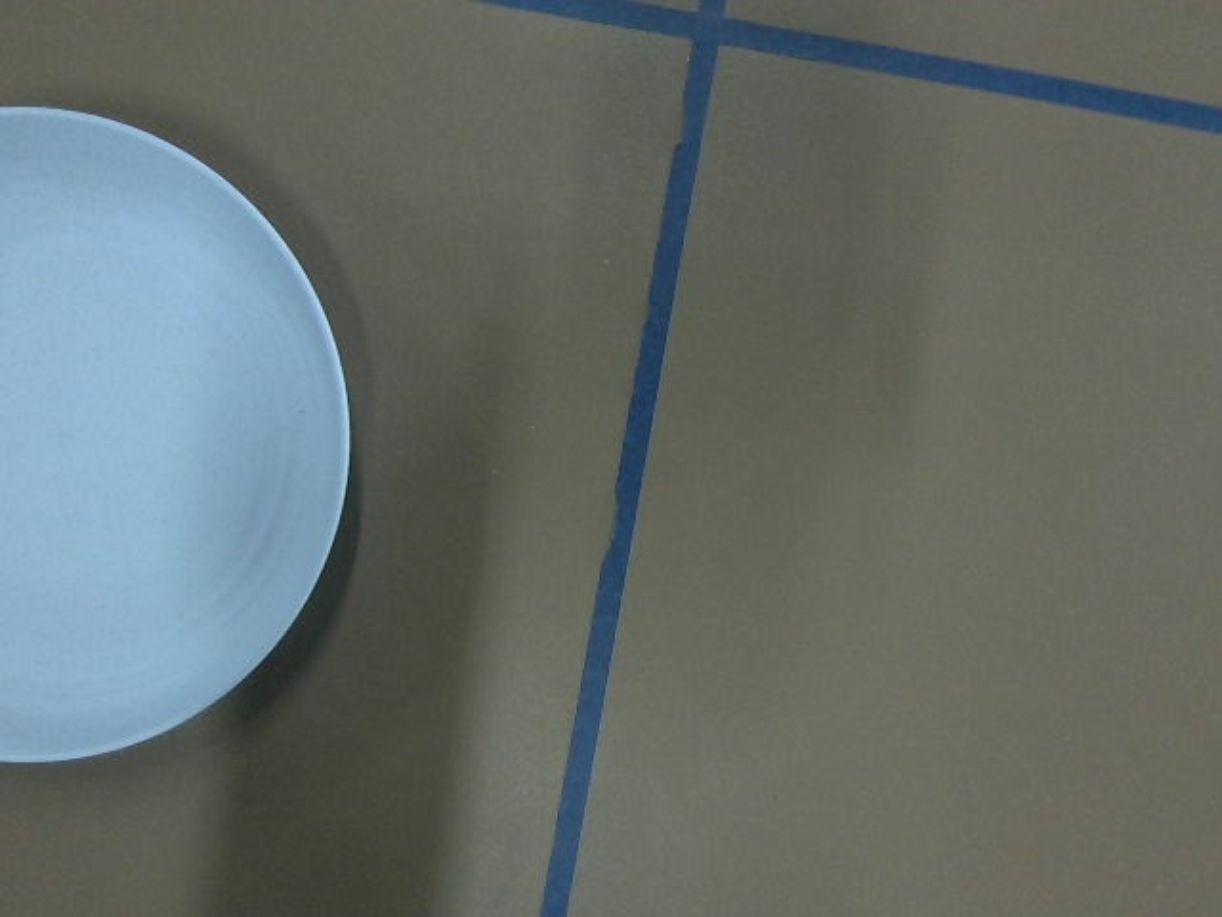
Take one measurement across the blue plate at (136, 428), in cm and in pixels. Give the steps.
True span: about 20.5 cm
Opposite edges: (175, 148), (175, 726)
Apparent span = 726 - 148 = 578 px
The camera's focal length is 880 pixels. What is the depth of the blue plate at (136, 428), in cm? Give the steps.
Depth = focal length * true span / apparent span = 880 * 20.5 / 578 = 31.2 cm
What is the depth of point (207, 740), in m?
0.338
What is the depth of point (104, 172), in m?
0.317
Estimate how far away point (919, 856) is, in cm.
34.1
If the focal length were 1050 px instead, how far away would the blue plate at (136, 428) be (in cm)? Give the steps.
Depth = focal length * true span / apparent span = 1050 * 20.5 / 578 = 37.2 cm
